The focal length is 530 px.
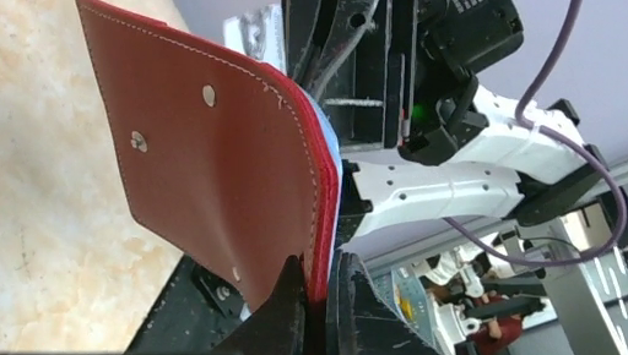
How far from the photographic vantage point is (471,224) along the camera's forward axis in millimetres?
871

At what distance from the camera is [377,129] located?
0.909ft

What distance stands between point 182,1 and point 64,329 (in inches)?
22.26

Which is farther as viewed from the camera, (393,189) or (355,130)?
(393,189)

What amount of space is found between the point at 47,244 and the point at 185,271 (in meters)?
0.151

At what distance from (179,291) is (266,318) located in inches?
14.99

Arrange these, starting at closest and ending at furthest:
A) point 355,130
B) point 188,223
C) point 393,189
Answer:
point 188,223
point 355,130
point 393,189

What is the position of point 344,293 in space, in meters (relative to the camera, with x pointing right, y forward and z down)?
(0.006, 0.111, 0.024)

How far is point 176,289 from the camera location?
1.483 ft

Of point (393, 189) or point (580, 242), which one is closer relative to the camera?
point (393, 189)

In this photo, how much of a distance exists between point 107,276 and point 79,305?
0.039m

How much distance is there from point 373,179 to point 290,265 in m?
0.405

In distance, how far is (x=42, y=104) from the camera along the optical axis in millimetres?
394

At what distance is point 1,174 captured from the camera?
0.332m

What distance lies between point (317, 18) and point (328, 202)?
0.170 metres

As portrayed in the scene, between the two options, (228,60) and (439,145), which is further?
(439,145)

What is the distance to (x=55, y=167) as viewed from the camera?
14.95 inches

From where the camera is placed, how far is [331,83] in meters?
0.255

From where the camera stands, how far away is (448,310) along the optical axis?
4.796 feet

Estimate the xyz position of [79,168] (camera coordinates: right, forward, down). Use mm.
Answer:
(-177, 404, -7)

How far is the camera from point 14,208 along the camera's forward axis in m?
0.330

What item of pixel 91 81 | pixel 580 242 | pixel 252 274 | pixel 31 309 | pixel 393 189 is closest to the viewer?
pixel 252 274

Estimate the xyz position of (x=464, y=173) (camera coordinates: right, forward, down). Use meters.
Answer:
(0.159, 0.555, -0.004)
